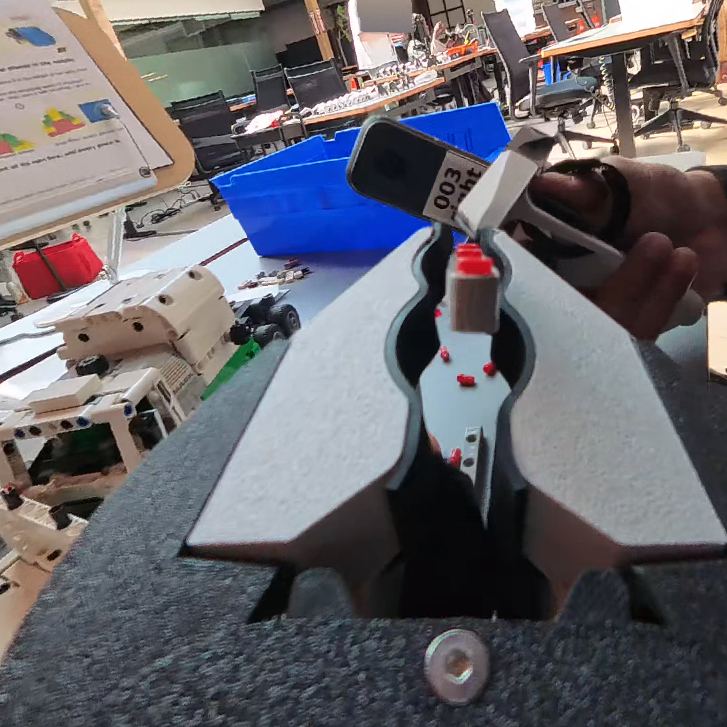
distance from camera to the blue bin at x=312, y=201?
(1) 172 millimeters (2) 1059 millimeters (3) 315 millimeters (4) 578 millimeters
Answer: 4
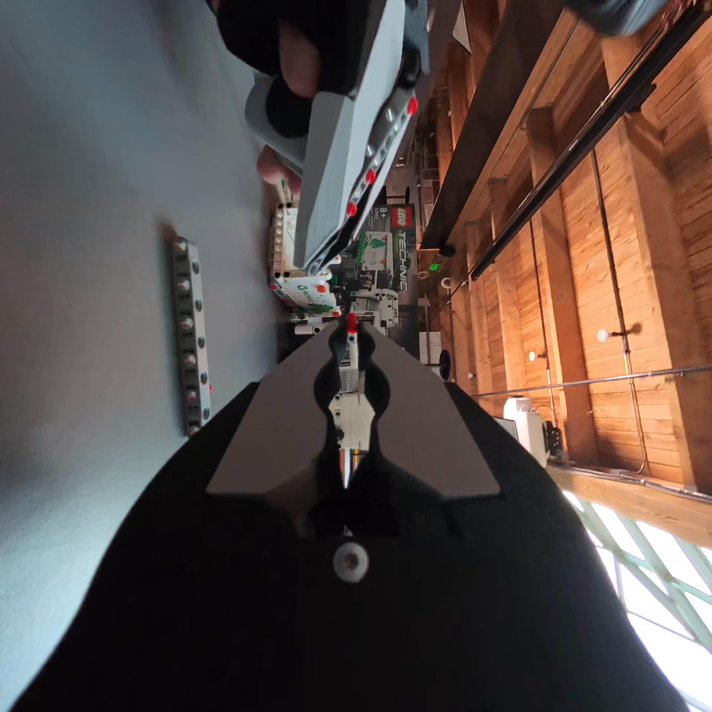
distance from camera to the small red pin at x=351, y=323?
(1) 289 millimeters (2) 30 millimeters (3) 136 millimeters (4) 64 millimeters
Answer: 3
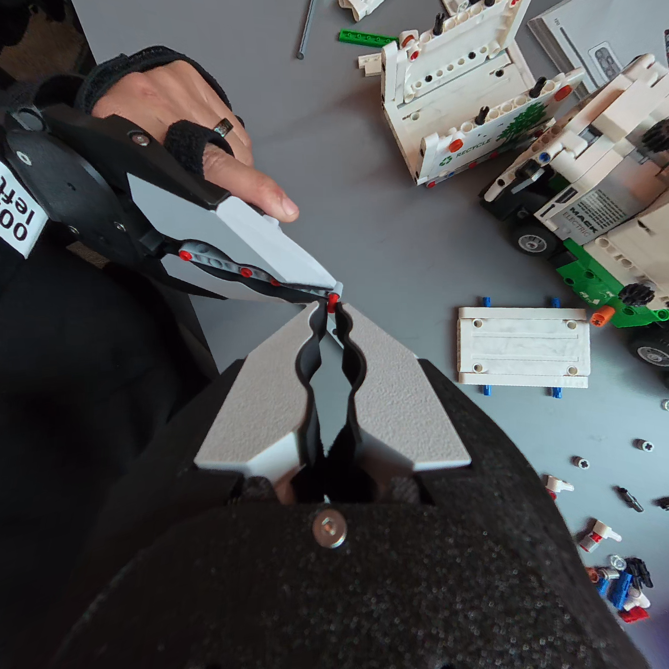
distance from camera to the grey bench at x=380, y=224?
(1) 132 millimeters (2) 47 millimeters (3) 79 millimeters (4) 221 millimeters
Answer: 4
